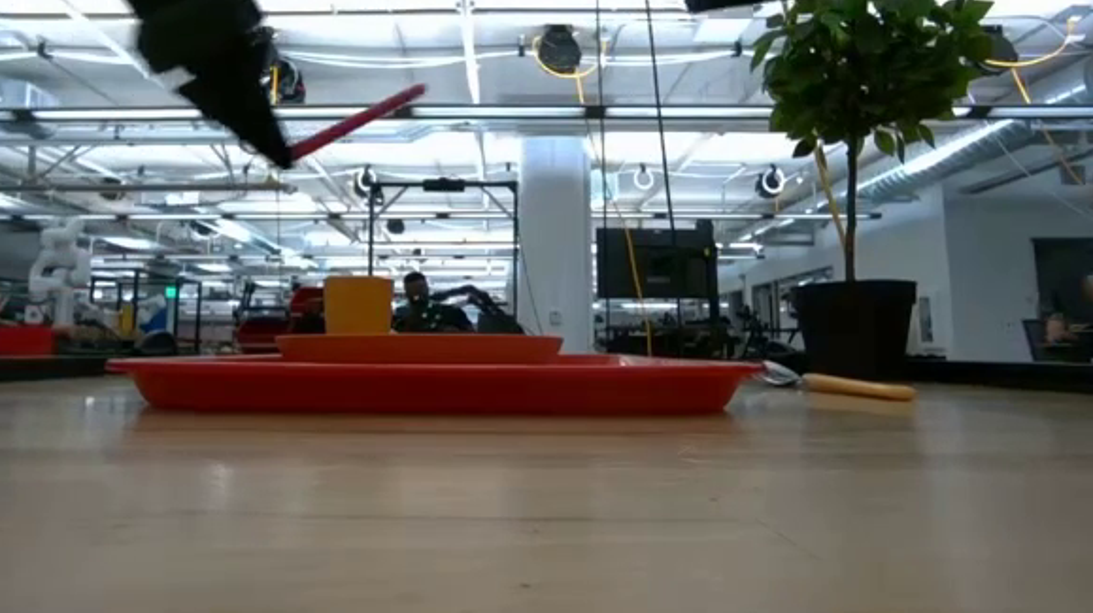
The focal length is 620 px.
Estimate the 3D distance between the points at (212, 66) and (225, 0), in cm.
6.1
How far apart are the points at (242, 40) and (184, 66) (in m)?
0.104
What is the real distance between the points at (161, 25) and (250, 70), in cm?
7.7
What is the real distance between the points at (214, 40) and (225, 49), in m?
0.054
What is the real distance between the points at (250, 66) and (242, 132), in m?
0.039
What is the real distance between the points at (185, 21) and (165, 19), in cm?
0.8
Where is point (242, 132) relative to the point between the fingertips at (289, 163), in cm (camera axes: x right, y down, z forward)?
-1.8, -1.2, -3.0
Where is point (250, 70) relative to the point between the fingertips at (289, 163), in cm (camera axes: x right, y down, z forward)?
-0.8, -4.4, -4.5
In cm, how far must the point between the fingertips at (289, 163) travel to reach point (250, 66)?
6.6
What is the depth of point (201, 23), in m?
0.281
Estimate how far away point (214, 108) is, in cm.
35.4
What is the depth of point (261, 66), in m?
0.352
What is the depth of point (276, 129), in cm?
37.6
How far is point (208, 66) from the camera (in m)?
0.334
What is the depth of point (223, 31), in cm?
28.5
